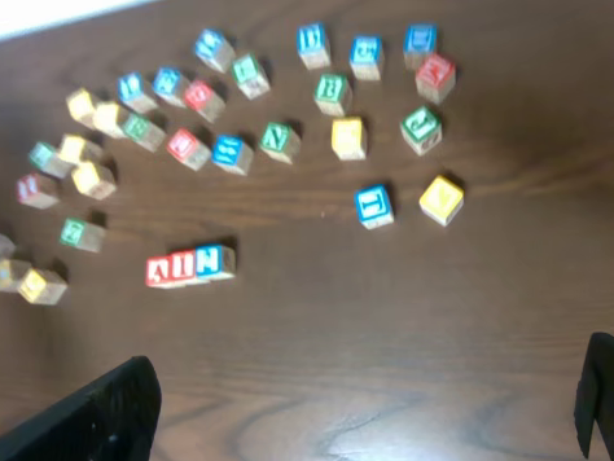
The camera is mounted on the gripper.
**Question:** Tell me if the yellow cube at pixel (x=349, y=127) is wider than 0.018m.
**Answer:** yes

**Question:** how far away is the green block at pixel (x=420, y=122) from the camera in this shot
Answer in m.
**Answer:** about 0.412m

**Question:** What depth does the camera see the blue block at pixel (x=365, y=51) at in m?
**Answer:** about 0.445m

